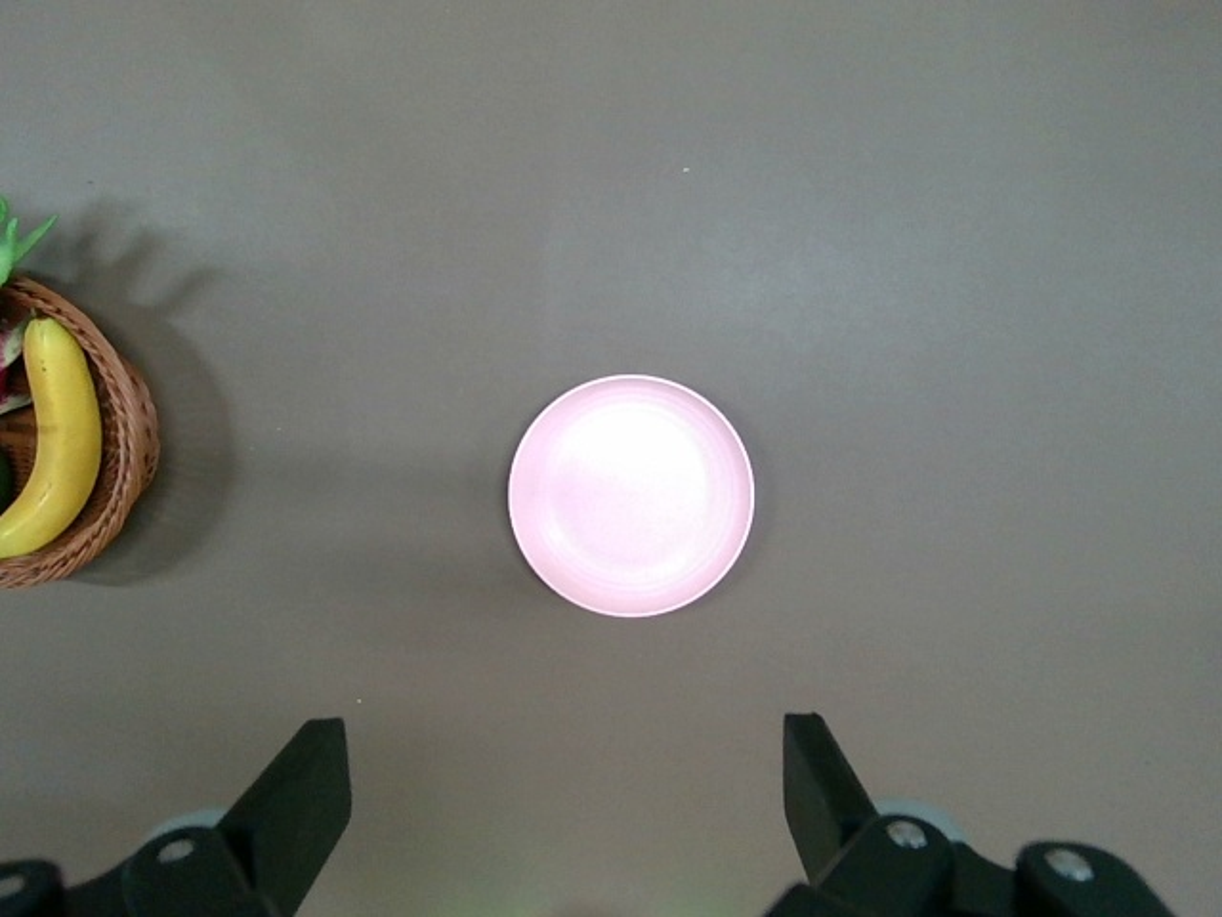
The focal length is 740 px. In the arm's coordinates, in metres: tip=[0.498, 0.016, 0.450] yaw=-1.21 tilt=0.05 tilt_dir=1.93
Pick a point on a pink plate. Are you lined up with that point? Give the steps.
Pink plate: pixel (631, 478)
Where the gripper would land: (624, 471)
Error right in the picture ≈ 0.004 m
Error up in the picture ≈ -0.006 m
Picture right, in the arm's axes = (cos(yaw), sin(yaw)) = (cos(-1.21), sin(-1.21)) = (0.353, -0.936)
Picture up, in the arm's axes = (-sin(yaw), cos(yaw)) = (0.936, 0.353)
Move = error right * picture right + error up * picture up = 0.004 * (0.353, -0.936) + (-0.006) * (0.936, 0.353) = (-0.004, -0.006) m
Target = tip + move = (0.498, 0.016) + (-0.004, -0.006) = (0.494, 0.010) m
Distance to move = sqrt((-0.004)^2 + (-0.006)^2) = 0.007 m
Lined up (within 0.02 m)? 0.007 < 0.02, so yes
